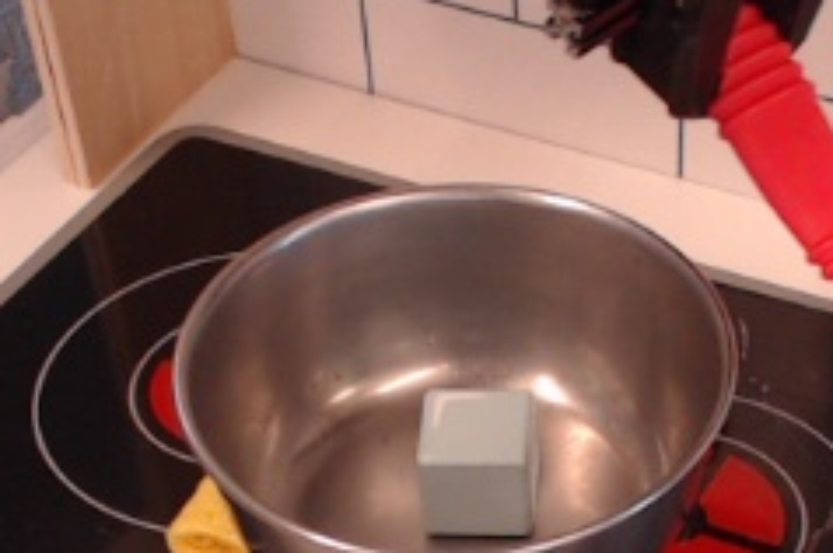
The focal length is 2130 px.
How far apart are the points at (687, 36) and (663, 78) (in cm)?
3.1
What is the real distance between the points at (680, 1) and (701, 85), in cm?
3.3
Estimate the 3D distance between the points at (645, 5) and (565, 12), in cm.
2.0
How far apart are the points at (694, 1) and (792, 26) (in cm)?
5.2
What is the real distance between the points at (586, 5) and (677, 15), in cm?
2.4
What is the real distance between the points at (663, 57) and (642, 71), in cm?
1.1
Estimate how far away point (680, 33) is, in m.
0.442
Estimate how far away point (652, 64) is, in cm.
47.3
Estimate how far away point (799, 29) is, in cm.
48.4
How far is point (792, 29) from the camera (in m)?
0.481
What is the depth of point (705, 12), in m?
0.437
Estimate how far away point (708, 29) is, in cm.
44.5
